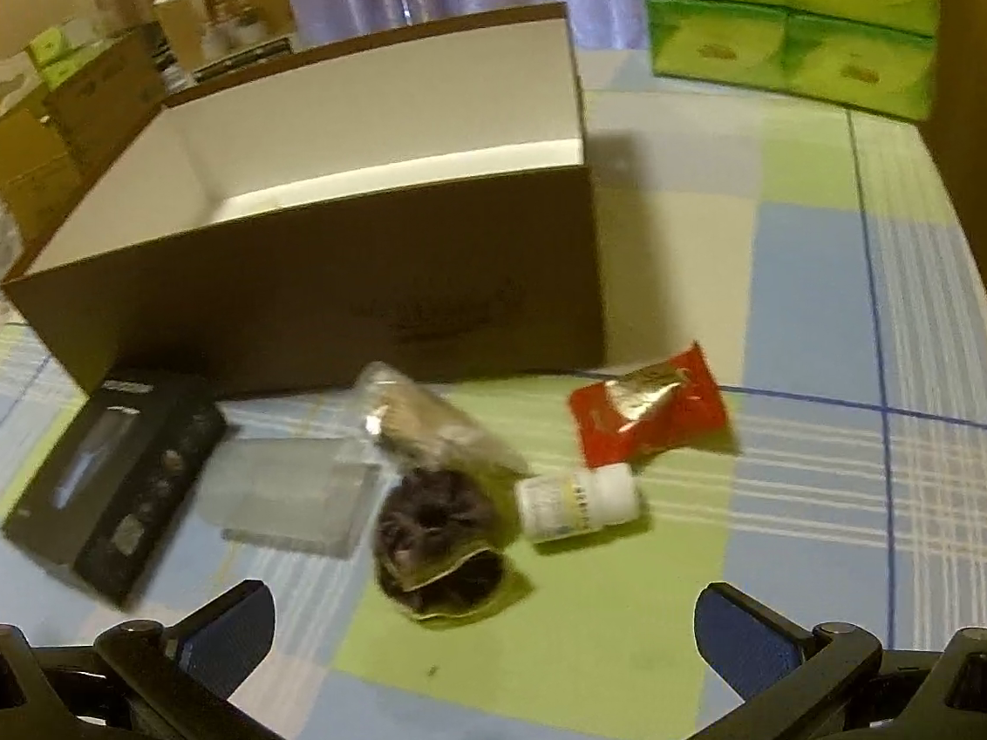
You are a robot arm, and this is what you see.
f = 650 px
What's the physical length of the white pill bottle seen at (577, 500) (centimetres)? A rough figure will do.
~5 cm.
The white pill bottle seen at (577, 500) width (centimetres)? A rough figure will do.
~3 cm.
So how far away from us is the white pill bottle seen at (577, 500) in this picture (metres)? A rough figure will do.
~0.26 m.
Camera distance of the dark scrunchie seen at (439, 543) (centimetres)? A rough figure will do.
~25 cm.
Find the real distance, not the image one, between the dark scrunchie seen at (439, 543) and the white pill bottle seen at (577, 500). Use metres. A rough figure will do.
~0.06 m.
